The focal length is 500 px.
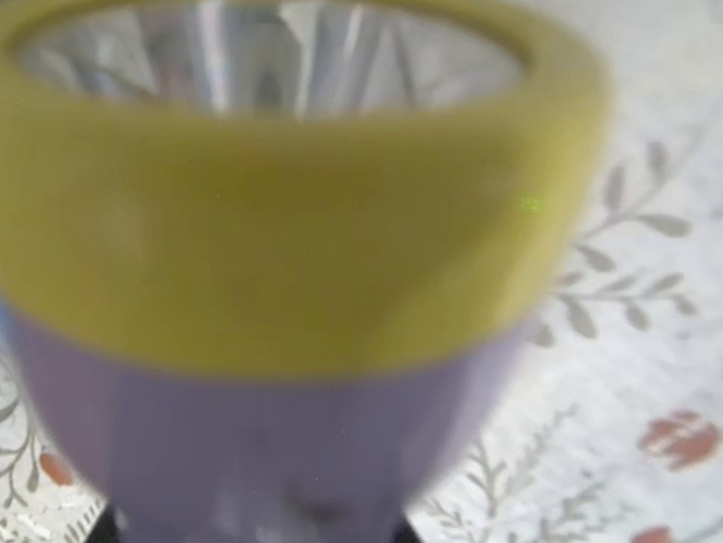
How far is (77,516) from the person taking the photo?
122 millimetres

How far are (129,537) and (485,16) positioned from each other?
81 mm

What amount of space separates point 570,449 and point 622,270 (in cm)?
3.5

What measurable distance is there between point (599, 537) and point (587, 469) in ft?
0.059

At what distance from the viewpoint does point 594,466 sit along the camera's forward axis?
105 mm

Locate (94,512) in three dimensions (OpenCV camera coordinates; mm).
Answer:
(-68, 57, 121)

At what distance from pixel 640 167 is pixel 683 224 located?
11 mm

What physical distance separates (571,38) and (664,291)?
40mm

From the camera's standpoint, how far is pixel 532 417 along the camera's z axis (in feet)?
0.327

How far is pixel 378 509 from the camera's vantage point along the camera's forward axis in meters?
0.076

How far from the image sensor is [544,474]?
10.7 cm

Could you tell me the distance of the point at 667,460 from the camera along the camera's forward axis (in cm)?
10.4

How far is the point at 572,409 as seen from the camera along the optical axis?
99 millimetres

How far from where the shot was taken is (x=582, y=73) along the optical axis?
0.070 metres

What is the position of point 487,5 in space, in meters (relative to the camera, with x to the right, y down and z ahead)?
(0.016, -0.032, 0.066)

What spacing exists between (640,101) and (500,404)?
2.02 inches

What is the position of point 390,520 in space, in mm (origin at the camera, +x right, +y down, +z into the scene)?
(3, 34, 79)

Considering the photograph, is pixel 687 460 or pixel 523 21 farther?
pixel 687 460

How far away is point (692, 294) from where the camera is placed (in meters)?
0.087
